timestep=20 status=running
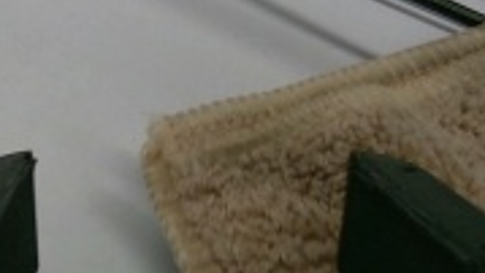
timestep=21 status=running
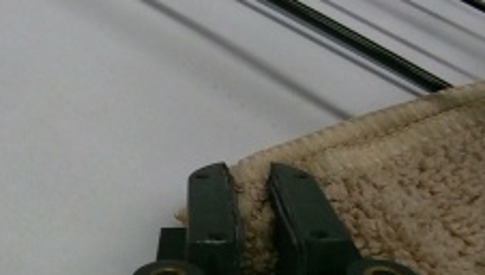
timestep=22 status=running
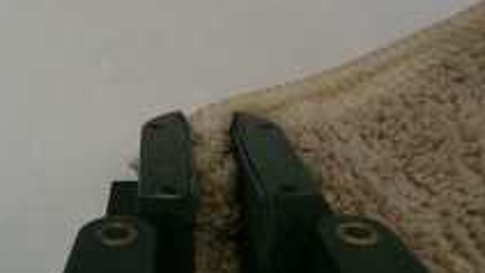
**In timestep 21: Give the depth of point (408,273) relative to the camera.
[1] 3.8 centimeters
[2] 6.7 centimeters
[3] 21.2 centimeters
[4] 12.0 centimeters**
[2]

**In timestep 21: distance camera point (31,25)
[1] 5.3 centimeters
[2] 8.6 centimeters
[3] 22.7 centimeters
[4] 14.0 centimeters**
[4]

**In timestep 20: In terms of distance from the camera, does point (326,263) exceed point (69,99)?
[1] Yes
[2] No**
[2]

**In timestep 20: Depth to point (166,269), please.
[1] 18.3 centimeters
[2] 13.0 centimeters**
[2]

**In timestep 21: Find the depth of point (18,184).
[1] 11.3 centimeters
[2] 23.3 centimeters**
[1]

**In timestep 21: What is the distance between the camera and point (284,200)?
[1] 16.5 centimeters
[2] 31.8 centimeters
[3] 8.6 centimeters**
[3]

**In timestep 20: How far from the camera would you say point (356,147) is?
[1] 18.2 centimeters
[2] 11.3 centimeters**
[2]

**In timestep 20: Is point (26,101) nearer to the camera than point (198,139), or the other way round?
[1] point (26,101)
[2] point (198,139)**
[2]

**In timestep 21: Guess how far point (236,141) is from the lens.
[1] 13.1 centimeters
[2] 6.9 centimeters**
[1]

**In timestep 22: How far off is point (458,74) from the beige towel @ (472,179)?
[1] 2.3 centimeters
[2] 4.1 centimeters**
[1]

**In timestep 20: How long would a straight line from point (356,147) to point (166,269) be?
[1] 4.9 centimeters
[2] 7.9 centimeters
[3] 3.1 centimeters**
[1]

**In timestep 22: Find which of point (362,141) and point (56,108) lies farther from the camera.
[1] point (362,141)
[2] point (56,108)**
[2]

